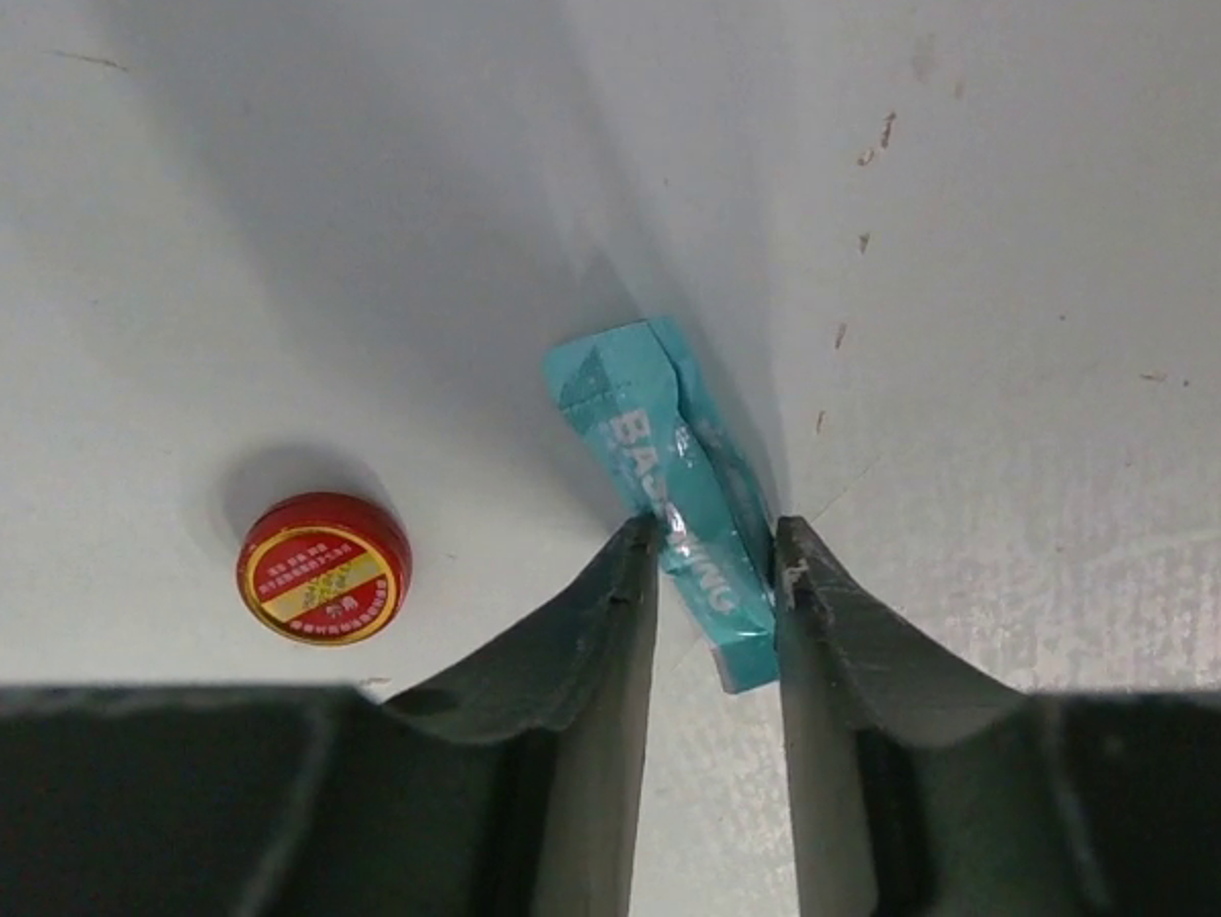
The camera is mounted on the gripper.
Moving the small red round tin at (x=323, y=568) away from the photo's centre by pushing: which side is the pusher on, left or right? Right.
Which border of the frame, left or right, lies furthest from the small red round tin at (x=323, y=568)? Right.
